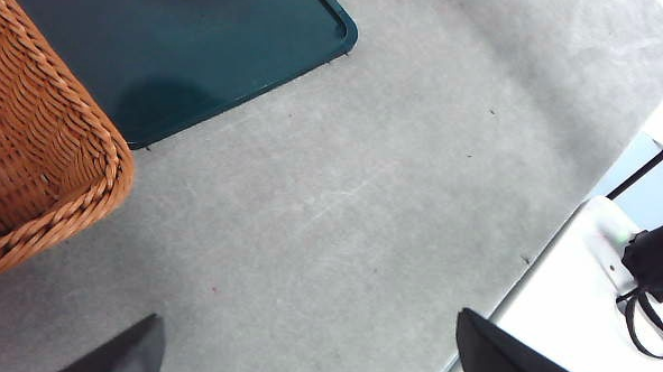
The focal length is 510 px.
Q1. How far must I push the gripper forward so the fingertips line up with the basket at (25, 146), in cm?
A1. Approximately 20.0 cm.

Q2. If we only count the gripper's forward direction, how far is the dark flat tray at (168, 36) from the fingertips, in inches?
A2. 12.5 in forward.

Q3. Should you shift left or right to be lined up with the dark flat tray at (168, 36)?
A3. Should be left.

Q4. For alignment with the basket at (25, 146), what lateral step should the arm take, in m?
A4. 0.176 m to the left, roughly.

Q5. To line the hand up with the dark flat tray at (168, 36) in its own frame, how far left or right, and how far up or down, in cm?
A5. Move 11.4 cm to the left and 5.4 cm up.

